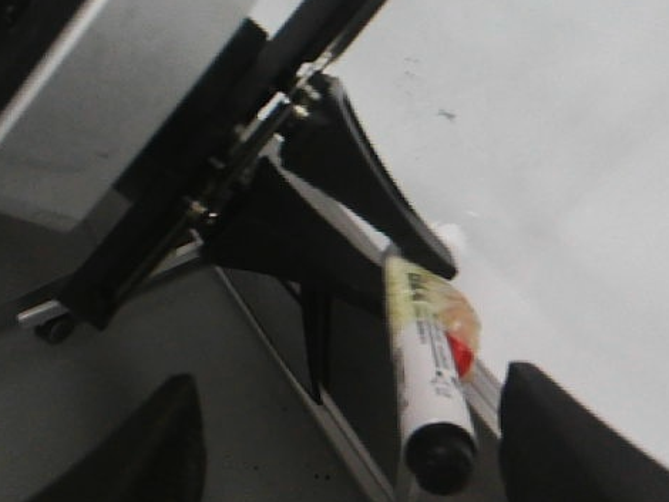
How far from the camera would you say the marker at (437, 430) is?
144 mm
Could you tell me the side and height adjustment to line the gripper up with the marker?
right 17 mm, then down 18 mm
